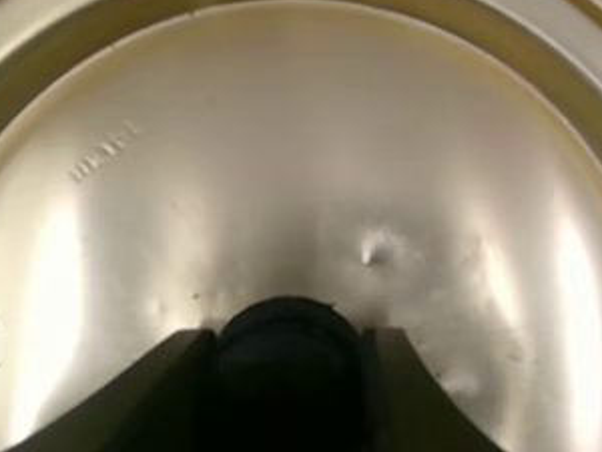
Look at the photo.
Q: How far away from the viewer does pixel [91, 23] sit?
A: 13.6 centimeters
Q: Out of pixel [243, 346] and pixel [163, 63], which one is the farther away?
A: pixel [163, 63]
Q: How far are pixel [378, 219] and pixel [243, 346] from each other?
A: 3.5 centimeters
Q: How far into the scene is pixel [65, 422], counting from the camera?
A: 9.6 centimeters
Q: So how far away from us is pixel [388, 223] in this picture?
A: 13.9 centimeters
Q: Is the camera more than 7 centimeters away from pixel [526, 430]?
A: yes
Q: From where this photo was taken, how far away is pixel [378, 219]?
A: 14.0 centimeters
